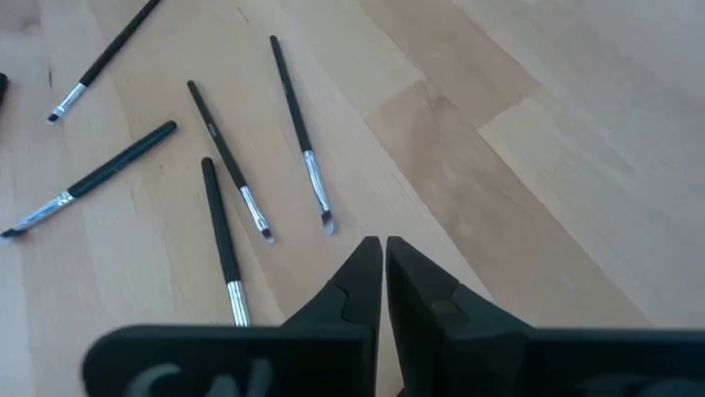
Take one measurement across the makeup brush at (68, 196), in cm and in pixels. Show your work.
Real span ≈ 13.4 cm
Endpoints: (6, 239), (176, 124)
Span in the image = √((176 − 6)² + (239 − 124)²) = 205 px
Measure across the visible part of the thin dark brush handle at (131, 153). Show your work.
Real span ≈ 8.3 cm
Endpoints: (71, 195), (175, 124)
Span in the image = √((175 − 71)² + (195 − 124)²) = 126 px
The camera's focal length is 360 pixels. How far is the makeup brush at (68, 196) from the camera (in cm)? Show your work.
Depth = focal length × real span ÷ span in the image = 360 × 13.4 ÷ 205 = 23.5 cm
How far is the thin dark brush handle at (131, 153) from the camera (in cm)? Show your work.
Depth = focal length × real span ÷ span in the image = 360 × 8.3 ÷ 126 = 23.7 cm
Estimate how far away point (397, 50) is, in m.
0.233
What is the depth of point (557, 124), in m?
0.191
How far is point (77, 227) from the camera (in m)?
0.231
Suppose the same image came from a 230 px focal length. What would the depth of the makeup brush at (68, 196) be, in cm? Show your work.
Depth = focal length × real span ÷ span in the image = 230 × 13.4 ÷ 205 = 15.0 cm
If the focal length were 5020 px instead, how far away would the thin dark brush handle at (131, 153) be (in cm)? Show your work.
Depth = focal length × real span ÷ span in the image = 5020 × 8.3 ÷ 126 = 330.7 cm
